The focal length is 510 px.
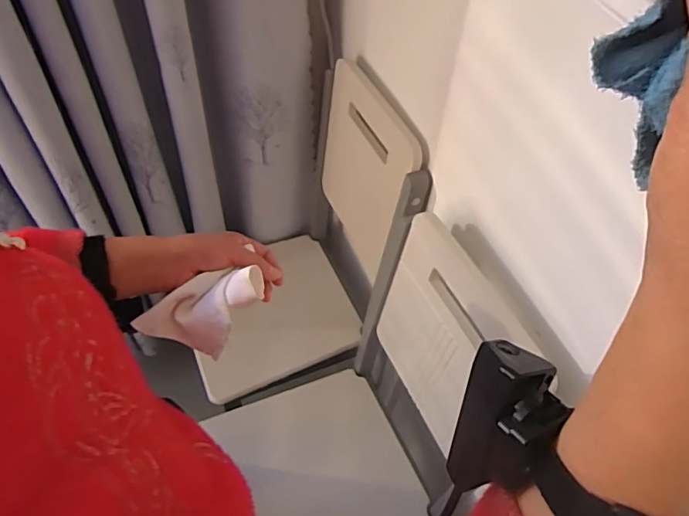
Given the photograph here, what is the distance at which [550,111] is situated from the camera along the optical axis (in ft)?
1.780

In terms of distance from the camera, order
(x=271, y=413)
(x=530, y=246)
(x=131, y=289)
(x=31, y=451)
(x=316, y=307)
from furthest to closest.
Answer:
(x=316, y=307)
(x=271, y=413)
(x=530, y=246)
(x=131, y=289)
(x=31, y=451)

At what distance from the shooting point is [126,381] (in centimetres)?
33.5

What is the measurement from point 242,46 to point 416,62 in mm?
308

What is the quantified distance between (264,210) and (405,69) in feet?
1.442

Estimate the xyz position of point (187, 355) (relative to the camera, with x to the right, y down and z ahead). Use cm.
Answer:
(-31.6, 19.7, 101.8)

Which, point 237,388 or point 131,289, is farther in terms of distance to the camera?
point 237,388

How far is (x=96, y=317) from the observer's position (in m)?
0.339

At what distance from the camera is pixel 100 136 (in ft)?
2.746

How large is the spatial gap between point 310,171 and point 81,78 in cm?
53.8

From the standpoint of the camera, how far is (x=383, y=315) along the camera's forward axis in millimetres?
911

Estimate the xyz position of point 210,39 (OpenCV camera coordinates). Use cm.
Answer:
(-22.7, -37.0, 85.6)

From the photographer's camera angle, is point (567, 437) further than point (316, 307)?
No

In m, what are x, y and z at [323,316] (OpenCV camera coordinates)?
(-0.048, 0.133, 1.154)

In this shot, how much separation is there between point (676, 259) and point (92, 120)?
2.821ft

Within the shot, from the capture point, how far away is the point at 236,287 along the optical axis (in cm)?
46.0

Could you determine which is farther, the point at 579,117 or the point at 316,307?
the point at 316,307

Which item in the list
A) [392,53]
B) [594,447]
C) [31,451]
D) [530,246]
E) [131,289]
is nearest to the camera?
[594,447]

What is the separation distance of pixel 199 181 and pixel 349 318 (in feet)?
1.457

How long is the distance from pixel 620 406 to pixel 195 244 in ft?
1.327

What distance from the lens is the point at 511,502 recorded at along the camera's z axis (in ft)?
0.738

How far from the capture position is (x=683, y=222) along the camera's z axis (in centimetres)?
15.9

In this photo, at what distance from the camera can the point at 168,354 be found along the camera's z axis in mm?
1010
